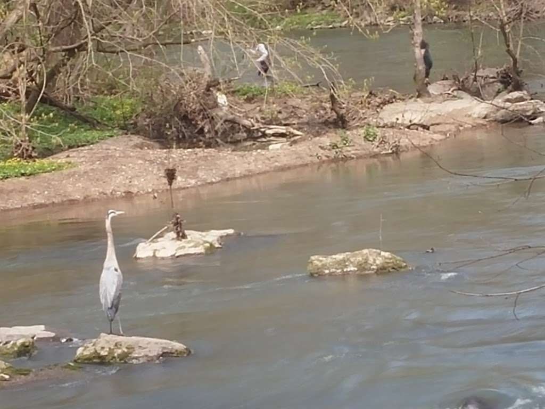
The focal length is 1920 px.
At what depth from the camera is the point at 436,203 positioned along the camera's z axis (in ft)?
90.5

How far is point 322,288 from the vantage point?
20.1 meters

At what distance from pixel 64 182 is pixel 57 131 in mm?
5368

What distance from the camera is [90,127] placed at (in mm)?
39553

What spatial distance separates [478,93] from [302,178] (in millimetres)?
11343

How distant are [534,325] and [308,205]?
12.2 m

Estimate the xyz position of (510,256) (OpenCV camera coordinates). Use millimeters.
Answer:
(2655, 578, 21438)

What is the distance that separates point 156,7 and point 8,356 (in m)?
20.8

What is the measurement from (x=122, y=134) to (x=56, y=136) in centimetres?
322

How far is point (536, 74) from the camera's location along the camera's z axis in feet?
164

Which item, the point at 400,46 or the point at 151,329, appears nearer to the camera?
the point at 151,329

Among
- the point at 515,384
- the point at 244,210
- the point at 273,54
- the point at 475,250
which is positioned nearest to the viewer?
the point at 515,384

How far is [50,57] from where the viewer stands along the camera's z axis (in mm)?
37319

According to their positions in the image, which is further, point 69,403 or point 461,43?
point 461,43

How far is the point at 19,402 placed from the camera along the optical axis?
48.6 ft

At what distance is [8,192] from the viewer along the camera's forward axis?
106 ft

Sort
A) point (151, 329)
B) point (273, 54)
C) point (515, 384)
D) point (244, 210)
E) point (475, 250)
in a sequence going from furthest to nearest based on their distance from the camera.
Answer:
point (273, 54)
point (244, 210)
point (475, 250)
point (151, 329)
point (515, 384)

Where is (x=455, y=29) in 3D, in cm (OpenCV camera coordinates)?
(729, -697, 7664)

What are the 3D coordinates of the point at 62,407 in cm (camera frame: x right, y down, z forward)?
(-160, 155, 1464)

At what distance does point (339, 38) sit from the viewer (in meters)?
79.7

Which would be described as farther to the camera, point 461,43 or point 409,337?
point 461,43

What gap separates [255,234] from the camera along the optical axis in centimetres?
2598

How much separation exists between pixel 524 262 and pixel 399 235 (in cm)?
377
